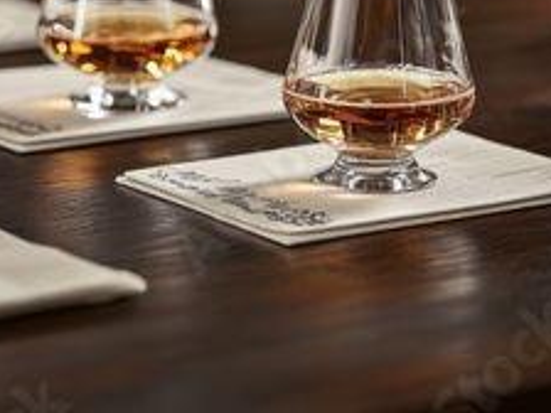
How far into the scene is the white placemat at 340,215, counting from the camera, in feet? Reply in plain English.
Looks like 4.8 feet.
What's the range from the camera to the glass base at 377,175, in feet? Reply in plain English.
About 5.0 feet from the camera.
